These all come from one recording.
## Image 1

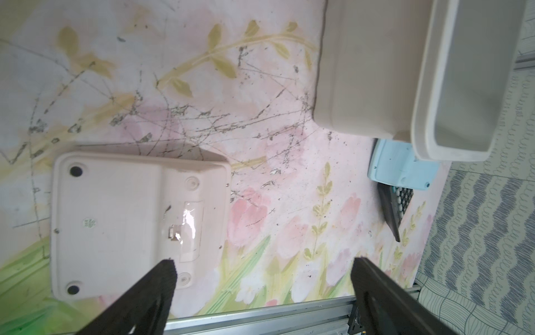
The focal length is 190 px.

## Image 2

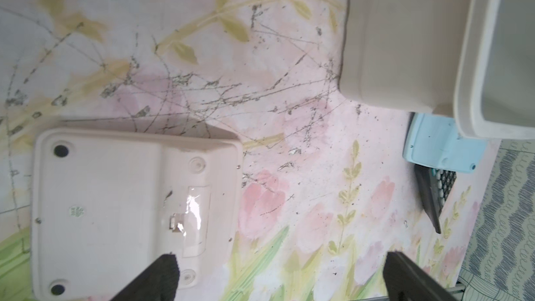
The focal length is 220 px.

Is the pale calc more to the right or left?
left
